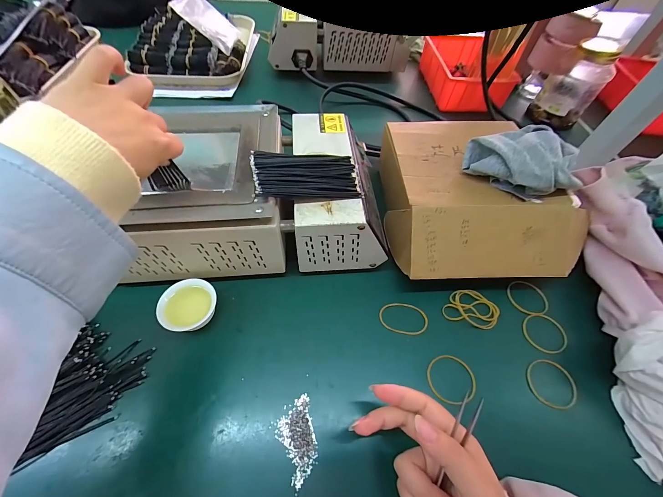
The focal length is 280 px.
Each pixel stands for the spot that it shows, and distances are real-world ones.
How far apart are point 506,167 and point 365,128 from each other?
30.9 centimetres

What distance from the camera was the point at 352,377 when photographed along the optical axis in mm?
275

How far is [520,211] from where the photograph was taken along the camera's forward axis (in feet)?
0.966

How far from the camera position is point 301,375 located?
0.272m

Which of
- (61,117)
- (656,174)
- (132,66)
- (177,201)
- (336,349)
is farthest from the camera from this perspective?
(132,66)

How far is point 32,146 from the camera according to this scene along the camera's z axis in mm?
139

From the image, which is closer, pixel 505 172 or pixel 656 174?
pixel 505 172

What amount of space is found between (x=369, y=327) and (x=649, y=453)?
0.260 metres

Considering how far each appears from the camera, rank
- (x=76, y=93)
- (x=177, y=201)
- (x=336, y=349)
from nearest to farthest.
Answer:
(x=76, y=93)
(x=177, y=201)
(x=336, y=349)

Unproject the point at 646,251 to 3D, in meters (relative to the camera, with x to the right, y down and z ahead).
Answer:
(0.353, 0.003, 0.315)

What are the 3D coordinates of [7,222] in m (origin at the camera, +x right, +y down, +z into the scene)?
(-0.143, -0.012, 0.124)

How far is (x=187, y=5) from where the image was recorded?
0.544 meters

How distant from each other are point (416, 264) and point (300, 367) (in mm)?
156

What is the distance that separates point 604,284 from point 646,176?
0.586 ft

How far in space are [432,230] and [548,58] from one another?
51.5cm

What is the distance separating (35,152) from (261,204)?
144 mm

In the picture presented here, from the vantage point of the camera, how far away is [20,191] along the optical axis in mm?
129

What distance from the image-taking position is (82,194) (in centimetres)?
15.1

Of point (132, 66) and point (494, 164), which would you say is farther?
point (132, 66)

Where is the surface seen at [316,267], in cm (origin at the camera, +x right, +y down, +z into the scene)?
(-1.7, 2.2, 31.8)

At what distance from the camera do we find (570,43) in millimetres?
502

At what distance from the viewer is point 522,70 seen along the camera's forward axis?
57.3cm
